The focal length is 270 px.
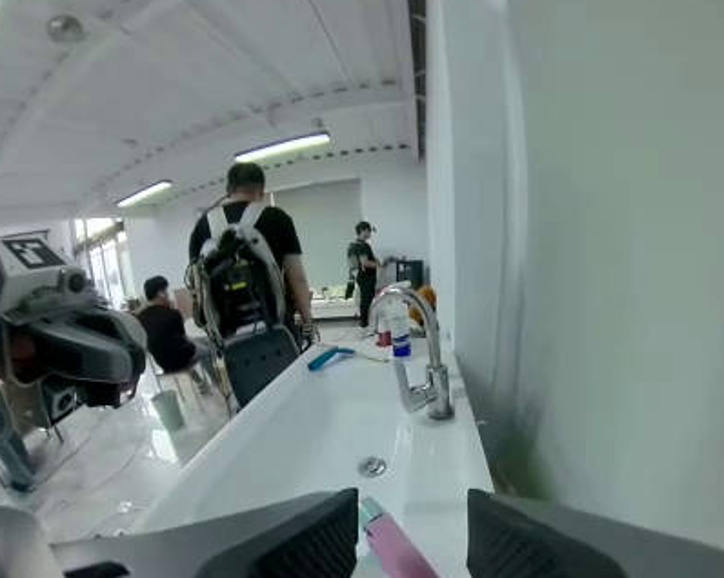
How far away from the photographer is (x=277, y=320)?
114.0 cm

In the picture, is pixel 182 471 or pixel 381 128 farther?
pixel 381 128

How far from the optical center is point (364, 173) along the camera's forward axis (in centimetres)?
429.5

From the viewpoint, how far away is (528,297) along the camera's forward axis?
60.7 centimetres

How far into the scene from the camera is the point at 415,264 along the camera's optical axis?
3819 millimetres

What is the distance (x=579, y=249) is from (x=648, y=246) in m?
0.16

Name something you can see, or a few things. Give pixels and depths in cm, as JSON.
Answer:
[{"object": "chrome faucet", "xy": [439, 395], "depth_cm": 47.5}]

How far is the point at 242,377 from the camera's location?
1.08 meters

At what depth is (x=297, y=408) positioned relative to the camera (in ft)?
2.08

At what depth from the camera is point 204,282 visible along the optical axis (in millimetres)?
1030

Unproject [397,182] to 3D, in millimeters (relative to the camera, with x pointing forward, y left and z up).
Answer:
(4198, -506, 1646)

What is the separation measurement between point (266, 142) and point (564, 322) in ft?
12.75

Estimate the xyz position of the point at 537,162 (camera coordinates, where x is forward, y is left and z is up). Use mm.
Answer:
(529, -373, 302)

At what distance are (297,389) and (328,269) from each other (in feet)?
13.30

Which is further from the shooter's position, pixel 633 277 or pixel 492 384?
pixel 492 384

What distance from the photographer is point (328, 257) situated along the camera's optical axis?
184.41 inches

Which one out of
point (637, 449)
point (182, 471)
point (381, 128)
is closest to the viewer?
point (637, 449)

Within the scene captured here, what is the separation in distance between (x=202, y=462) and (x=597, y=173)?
0.81 metres
